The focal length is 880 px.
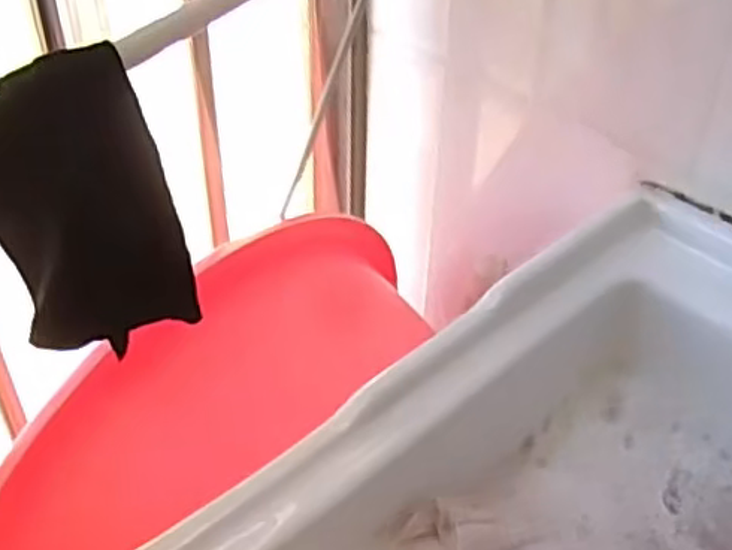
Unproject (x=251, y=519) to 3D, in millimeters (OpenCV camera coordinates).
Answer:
(-66, 141, 503)

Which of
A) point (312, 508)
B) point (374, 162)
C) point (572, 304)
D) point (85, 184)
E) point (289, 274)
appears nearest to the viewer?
point (85, 184)

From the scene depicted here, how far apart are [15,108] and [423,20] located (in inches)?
21.62

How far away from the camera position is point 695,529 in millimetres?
605

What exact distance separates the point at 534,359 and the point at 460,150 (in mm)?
449

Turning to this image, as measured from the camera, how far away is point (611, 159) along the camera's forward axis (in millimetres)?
743

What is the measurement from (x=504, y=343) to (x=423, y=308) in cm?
54.9

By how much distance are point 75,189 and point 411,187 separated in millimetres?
609

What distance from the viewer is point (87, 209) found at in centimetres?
45.7

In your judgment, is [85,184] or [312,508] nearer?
[85,184]

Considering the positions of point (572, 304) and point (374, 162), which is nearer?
point (572, 304)

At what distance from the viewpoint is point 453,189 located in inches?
41.04

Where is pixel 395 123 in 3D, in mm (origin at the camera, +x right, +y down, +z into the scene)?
(32, -166, 969)

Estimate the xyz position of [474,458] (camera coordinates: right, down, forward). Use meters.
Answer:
(0.078, 0.132, 0.634)

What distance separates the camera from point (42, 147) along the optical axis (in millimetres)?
438

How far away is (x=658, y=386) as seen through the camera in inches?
26.28

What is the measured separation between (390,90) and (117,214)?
533mm

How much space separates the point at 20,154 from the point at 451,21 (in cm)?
57.2

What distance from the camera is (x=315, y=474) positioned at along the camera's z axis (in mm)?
528

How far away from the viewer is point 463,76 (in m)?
0.962

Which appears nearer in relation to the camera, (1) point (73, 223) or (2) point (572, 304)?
(1) point (73, 223)

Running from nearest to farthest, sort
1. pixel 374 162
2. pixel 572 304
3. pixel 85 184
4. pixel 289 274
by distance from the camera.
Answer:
pixel 85 184, pixel 572 304, pixel 289 274, pixel 374 162

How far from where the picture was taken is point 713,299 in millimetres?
660
